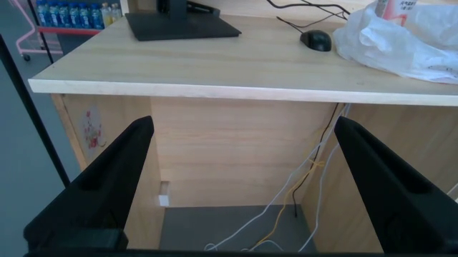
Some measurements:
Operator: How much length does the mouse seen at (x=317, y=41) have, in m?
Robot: 0.07 metres, roughly.
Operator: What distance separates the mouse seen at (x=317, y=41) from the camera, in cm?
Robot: Somewhere near 49 centimetres.
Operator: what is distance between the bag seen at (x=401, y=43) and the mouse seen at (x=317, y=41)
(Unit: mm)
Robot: Roughly 165 millimetres.
